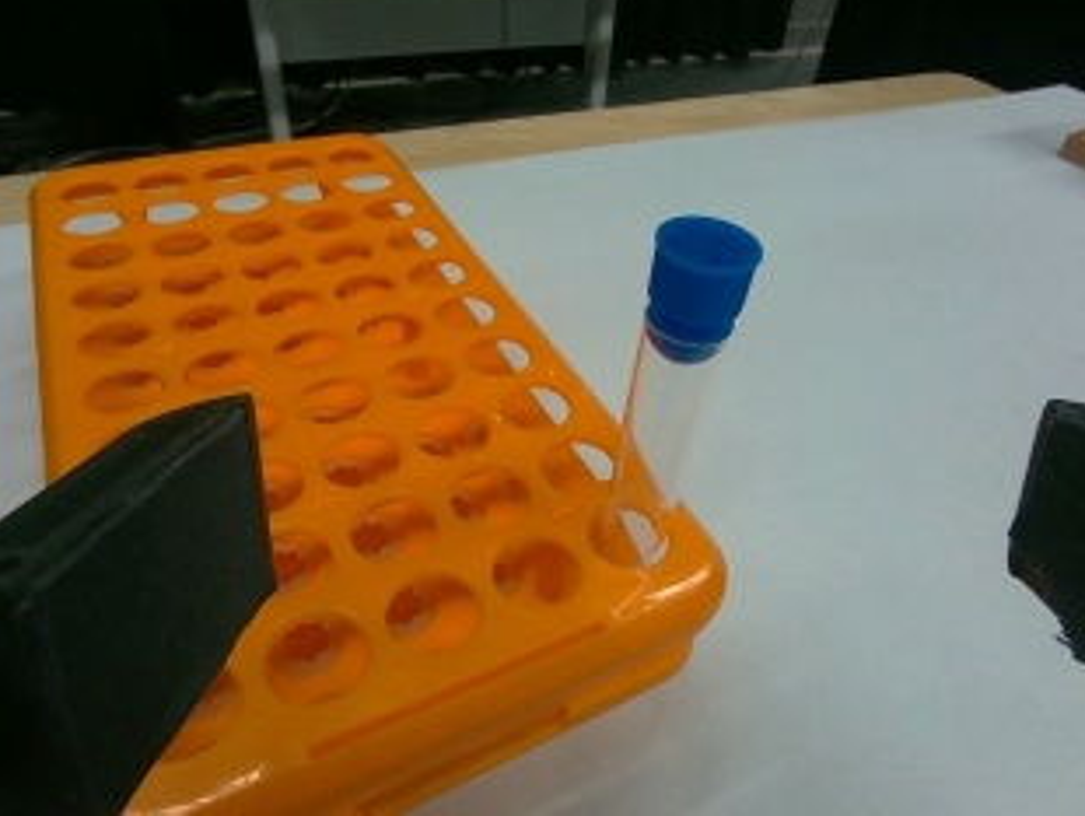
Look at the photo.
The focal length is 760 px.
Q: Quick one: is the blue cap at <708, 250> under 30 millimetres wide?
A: yes
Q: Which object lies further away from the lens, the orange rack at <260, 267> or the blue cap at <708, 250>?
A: orange rack
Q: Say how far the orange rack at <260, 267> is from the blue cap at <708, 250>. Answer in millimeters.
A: 171
